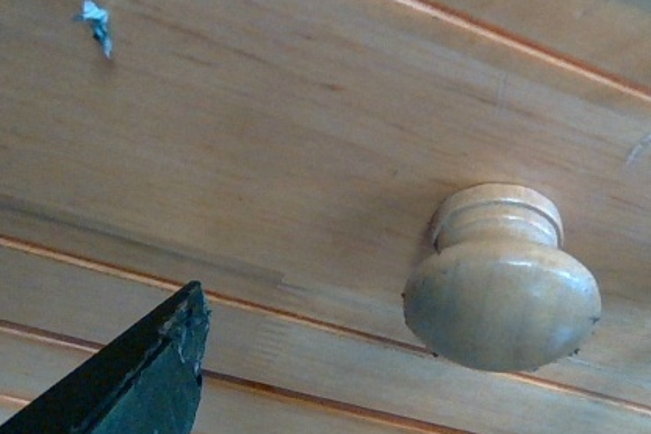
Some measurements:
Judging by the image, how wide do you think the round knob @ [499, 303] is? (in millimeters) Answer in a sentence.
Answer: The real-world width of the round knob @ [499, 303] is close to 22mm.
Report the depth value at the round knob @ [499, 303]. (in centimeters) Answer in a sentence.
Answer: The z-distance from the camera to the round knob @ [499, 303] is 7.8cm.
